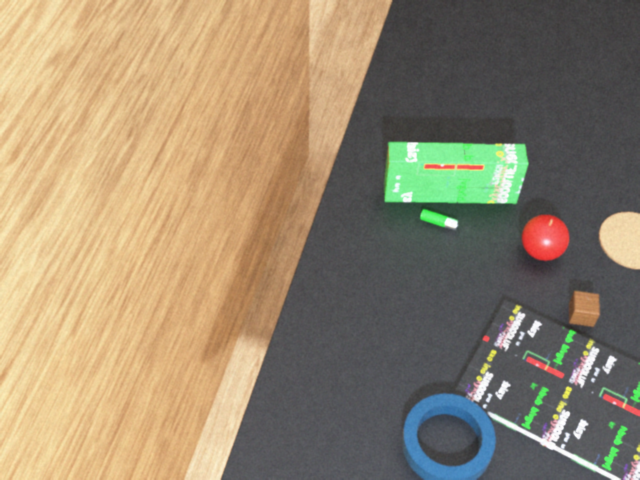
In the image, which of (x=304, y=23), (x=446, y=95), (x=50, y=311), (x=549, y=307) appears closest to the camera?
(x=50, y=311)

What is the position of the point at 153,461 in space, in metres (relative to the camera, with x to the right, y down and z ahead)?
(-0.290, 0.386, 1.594)

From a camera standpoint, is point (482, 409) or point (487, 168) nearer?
point (482, 409)

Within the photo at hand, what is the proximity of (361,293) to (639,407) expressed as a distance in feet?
1.210

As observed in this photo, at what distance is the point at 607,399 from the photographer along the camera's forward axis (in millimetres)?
1100

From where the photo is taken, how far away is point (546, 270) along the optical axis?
4.021 feet

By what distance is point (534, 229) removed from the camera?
1.202 m

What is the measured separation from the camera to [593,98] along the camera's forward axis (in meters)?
1.416

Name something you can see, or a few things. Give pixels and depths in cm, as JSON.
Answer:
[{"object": "box", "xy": [454, 172], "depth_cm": 123.8}]

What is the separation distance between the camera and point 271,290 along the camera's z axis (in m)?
2.112

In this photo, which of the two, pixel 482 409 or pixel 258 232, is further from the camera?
pixel 258 232

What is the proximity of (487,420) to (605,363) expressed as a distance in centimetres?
17.7

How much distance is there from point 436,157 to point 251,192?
68.6 cm

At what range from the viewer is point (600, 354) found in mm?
1136

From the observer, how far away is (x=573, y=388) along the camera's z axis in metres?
1.108

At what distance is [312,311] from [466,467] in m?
0.283

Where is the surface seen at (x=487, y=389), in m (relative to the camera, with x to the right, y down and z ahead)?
(0.203, 0.181, 1.106)

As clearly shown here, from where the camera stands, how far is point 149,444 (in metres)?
1.546
